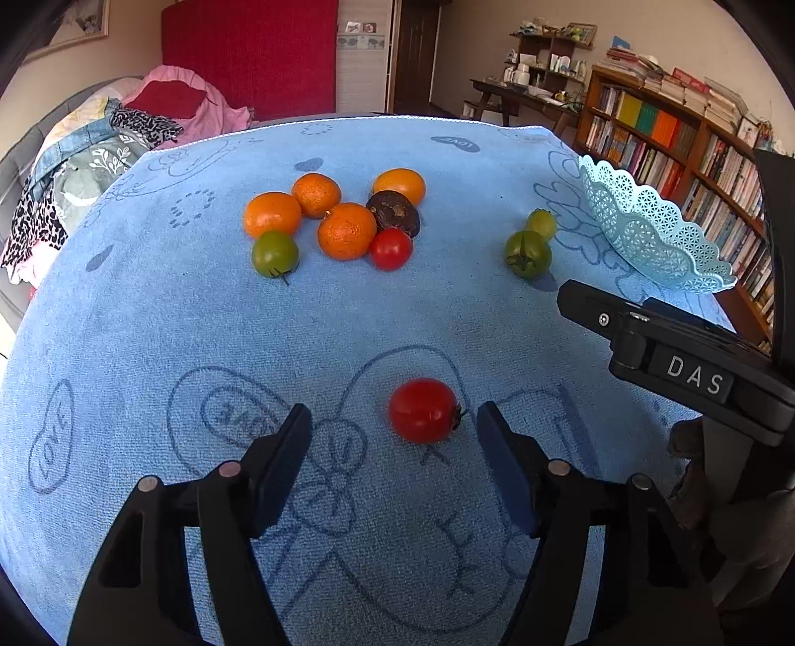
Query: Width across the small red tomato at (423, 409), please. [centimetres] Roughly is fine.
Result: 3cm.
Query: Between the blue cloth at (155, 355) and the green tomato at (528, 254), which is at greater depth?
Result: The green tomato.
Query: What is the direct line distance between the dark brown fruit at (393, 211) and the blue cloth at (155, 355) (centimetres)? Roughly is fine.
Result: 18cm.
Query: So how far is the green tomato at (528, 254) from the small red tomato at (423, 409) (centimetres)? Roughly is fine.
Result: 13cm.
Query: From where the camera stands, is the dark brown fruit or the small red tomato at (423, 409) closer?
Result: The small red tomato.
